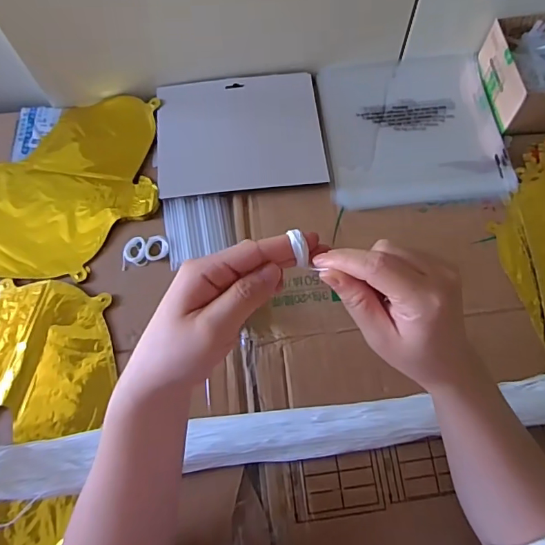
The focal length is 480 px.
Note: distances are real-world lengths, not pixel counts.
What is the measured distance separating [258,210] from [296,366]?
0.601 feet

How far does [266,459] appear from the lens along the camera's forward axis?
0.45 metres

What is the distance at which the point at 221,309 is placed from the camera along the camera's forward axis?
26.7cm

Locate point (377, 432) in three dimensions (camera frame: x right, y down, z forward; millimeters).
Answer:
(98, 149, 447)

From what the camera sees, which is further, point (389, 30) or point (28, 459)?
point (389, 30)

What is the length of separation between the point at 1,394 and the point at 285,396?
0.906 ft

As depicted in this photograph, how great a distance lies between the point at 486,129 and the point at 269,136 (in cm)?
27.2

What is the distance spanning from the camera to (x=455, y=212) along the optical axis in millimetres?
543

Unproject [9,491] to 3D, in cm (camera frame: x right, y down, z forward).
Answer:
(-23.1, 19.2, 43.4)

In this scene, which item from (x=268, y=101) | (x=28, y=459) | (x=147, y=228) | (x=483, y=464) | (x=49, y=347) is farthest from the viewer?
(x=268, y=101)

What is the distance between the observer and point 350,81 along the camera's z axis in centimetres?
61.4

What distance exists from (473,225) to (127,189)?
1.309 feet

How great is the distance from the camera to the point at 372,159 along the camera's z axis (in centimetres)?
56.6

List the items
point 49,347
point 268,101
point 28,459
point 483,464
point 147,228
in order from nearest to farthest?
point 483,464, point 28,459, point 49,347, point 147,228, point 268,101

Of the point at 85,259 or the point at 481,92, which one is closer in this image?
the point at 85,259

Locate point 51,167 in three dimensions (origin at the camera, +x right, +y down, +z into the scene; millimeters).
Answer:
(-263, -126, 571)

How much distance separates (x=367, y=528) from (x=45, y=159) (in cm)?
53.4

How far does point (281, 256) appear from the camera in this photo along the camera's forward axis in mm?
283

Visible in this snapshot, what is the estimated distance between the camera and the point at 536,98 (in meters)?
0.52

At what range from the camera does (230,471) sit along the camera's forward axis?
0.46 metres

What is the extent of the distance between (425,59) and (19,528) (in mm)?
703

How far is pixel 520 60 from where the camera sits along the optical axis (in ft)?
1.78

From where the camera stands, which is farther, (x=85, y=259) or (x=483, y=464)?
(x=85, y=259)
